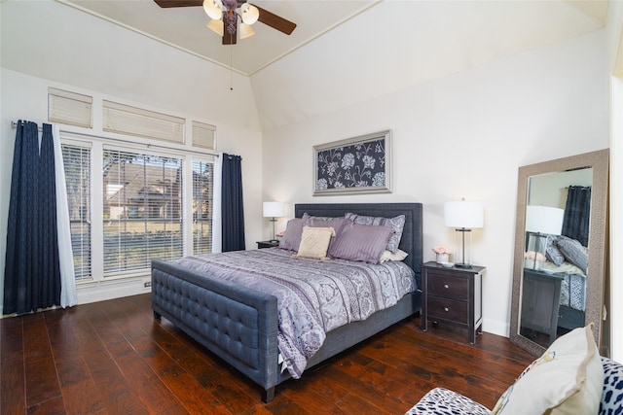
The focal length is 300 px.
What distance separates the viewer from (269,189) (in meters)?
5.78

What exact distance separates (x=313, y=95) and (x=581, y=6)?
3.04 m

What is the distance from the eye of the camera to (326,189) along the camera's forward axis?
4.66 m

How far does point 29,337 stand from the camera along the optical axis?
2.88m

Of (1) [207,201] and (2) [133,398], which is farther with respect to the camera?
(1) [207,201]

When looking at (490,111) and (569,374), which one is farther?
(490,111)

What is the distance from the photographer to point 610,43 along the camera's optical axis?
2.11m

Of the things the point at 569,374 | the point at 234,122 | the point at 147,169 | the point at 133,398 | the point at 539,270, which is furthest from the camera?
the point at 234,122

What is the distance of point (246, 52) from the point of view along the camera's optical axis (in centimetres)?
412

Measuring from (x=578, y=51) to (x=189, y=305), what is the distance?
4.08 meters

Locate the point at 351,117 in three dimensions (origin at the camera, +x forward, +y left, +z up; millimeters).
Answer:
(4336, -584, 1309)

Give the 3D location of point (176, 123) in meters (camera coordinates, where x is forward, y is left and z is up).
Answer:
(4.82, 2.17, 1.35)

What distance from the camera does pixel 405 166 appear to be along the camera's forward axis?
3771 mm

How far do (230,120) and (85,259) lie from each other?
3.06m

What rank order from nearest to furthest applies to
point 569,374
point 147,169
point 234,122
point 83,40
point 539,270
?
point 569,374
point 539,270
point 83,40
point 147,169
point 234,122

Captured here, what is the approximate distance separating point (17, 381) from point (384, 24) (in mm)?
4486

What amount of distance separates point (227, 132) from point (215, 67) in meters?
1.17

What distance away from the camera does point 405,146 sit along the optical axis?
148 inches

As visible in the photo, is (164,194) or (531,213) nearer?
(531,213)

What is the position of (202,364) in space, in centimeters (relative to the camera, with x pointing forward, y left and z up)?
(241, 87, -127)

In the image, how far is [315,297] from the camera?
2.23m

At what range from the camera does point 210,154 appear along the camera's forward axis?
5.12 metres

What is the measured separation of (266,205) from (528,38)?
3.98m
